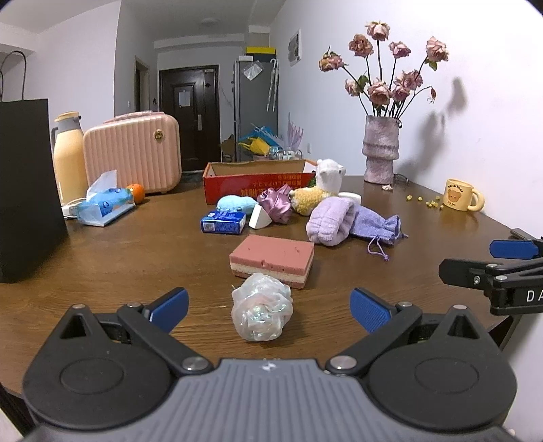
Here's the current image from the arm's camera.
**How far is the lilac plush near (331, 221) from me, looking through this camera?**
39.7 cm

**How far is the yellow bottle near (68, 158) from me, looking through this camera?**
58.8 cm

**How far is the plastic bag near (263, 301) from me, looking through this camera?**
21.0 cm

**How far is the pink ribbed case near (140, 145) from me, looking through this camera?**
62.9 cm

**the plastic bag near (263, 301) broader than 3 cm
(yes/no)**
Yes

